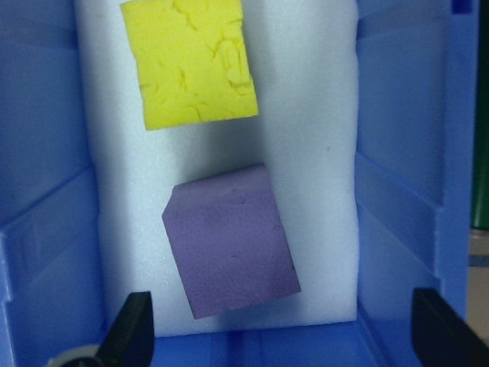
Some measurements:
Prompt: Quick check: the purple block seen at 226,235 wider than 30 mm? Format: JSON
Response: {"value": true}

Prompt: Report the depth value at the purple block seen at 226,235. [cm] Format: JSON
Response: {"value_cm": 21.9}

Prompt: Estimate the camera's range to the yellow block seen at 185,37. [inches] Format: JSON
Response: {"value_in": 7.8}

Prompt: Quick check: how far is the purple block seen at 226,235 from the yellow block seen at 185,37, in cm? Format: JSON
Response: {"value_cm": 10.1}

